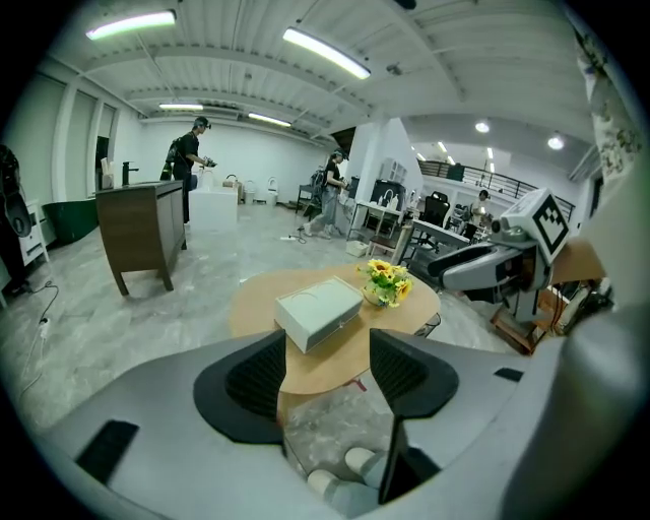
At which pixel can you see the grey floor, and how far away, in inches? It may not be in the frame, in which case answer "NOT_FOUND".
(214, 255), 56.2 inches
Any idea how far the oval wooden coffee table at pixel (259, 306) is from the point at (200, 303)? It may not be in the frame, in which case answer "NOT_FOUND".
32.0 inches.
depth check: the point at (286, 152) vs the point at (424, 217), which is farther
The point at (286, 152).
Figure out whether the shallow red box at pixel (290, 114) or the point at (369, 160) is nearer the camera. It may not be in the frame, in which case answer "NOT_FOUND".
NOT_FOUND
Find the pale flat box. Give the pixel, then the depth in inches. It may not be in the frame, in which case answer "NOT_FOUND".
(320, 314), 15.0 inches
